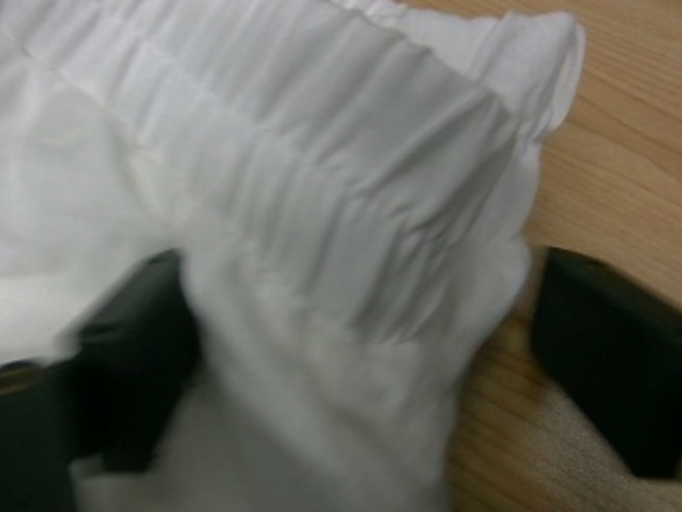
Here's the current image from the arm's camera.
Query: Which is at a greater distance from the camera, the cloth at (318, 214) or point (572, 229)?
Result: Point (572, 229).
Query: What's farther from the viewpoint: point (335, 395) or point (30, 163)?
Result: Point (30, 163).
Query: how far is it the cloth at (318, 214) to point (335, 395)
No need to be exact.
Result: Around 4 cm.
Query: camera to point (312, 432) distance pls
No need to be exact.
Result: Around 8 cm.
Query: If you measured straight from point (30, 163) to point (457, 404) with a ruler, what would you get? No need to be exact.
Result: Around 11 cm.
